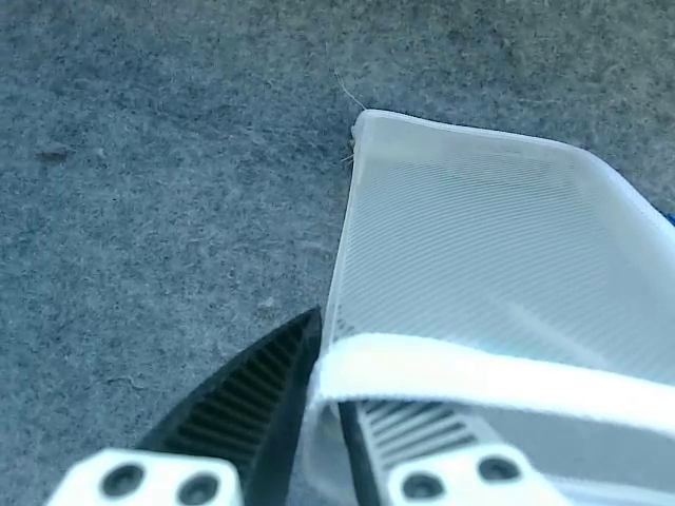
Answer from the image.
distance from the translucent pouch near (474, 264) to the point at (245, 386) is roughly 7 inches
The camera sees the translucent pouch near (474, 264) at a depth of 10 inches.
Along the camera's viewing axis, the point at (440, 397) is 4 inches out.
